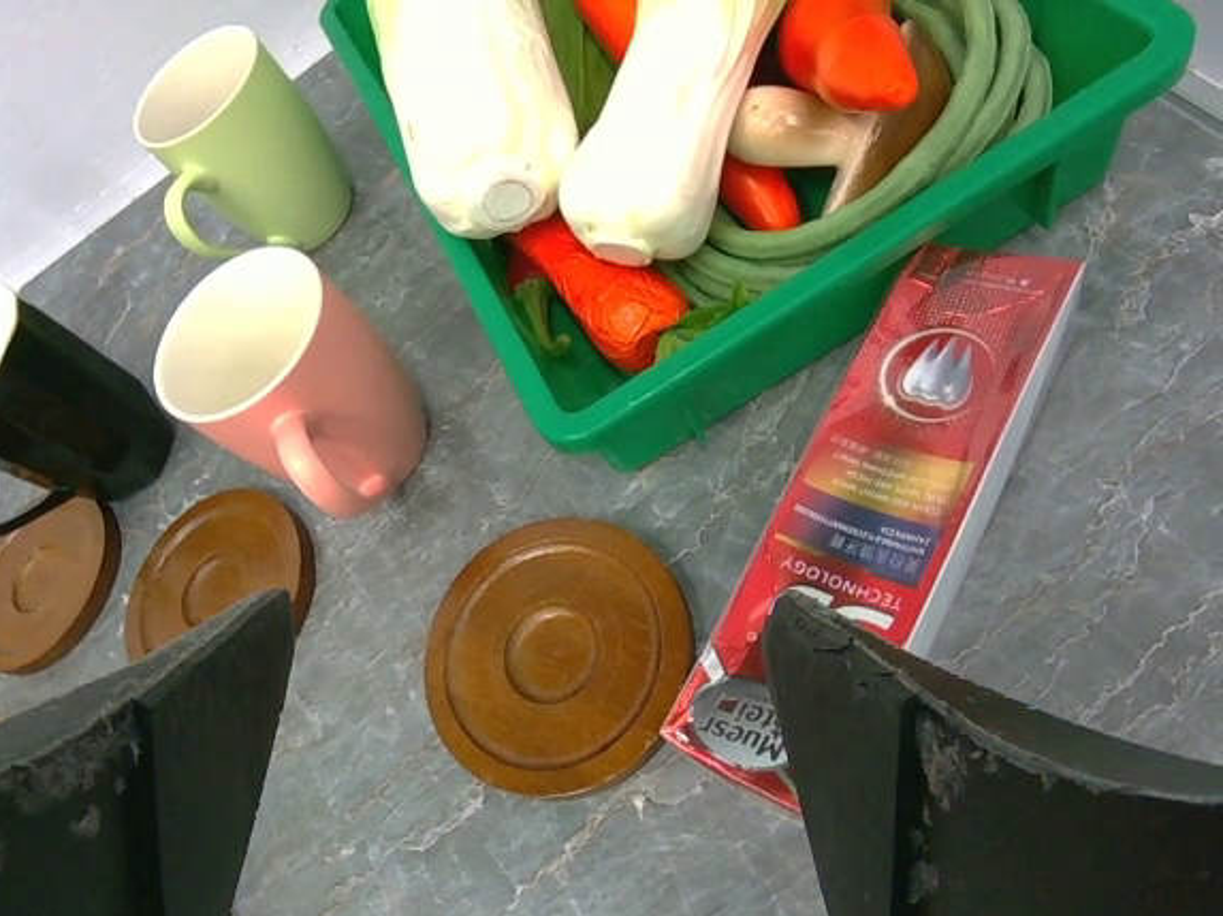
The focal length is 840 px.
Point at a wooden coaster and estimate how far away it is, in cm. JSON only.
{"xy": [553, 652], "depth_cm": 32.4}
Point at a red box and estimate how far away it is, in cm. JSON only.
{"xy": [903, 492], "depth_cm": 26.1}
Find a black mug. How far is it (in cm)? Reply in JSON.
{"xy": [20, 406], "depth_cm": 39.3}
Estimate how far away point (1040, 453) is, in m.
0.29
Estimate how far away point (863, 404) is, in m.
0.28
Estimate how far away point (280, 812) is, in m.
0.35
